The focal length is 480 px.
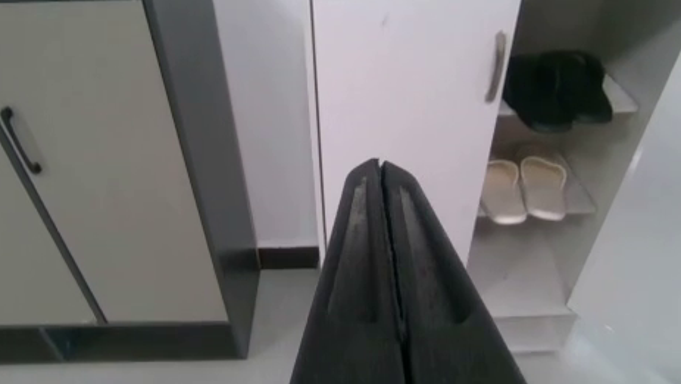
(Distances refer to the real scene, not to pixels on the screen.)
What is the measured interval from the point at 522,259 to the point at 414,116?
0.60m

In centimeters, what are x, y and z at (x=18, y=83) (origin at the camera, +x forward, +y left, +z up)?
(70.0, 46.2, 15.6)

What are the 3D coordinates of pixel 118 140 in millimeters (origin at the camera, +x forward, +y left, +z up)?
(763, 347, 80)

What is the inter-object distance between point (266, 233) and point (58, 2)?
0.80m

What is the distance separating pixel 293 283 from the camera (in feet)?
4.39

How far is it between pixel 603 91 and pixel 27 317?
122.7cm

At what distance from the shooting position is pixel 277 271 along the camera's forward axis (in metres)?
1.37

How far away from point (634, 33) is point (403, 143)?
0.43m

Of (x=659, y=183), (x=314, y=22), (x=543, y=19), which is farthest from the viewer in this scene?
(x=543, y=19)

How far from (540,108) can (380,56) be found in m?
0.30

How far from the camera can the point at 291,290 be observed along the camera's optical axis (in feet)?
4.31

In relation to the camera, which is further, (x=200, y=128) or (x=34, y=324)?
(x=34, y=324)

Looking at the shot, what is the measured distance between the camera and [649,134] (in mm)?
777

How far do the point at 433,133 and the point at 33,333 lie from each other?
1.03 metres

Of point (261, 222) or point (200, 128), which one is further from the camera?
point (261, 222)

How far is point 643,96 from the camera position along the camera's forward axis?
782mm

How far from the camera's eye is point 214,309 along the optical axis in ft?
3.41

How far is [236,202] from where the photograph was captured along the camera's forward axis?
110.4cm

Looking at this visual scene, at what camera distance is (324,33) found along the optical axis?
0.66 metres

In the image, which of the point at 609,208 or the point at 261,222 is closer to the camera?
the point at 609,208

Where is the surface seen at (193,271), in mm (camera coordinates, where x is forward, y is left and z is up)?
(958, 289, -156)

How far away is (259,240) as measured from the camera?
1.34 m

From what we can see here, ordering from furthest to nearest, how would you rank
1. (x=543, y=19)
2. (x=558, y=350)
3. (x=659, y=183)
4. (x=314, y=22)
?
(x=558, y=350), (x=543, y=19), (x=659, y=183), (x=314, y=22)
